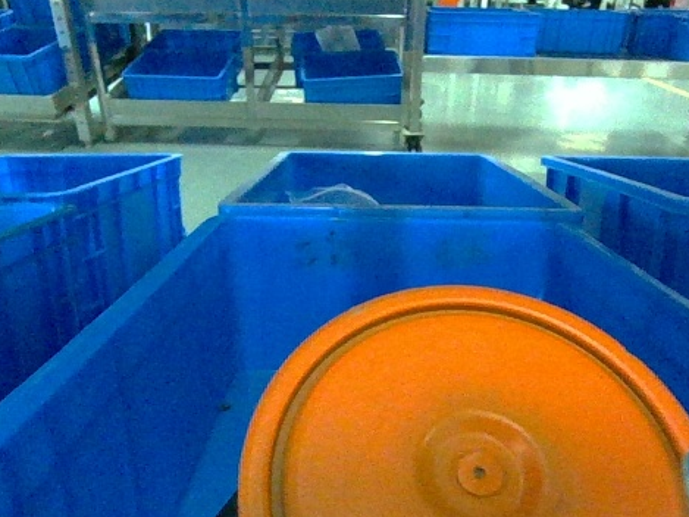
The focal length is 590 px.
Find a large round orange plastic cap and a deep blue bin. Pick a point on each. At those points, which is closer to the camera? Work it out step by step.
Large round orange plastic cap: pixel (464, 491), depth ≈ 6.3 cm
Deep blue bin: pixel (654, 209), depth ≈ 62.2 cm
Comparison: 6.3 < 62.2
Answer: large round orange plastic cap
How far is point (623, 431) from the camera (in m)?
0.07
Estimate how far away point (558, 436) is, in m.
0.07
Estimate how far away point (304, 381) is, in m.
0.07
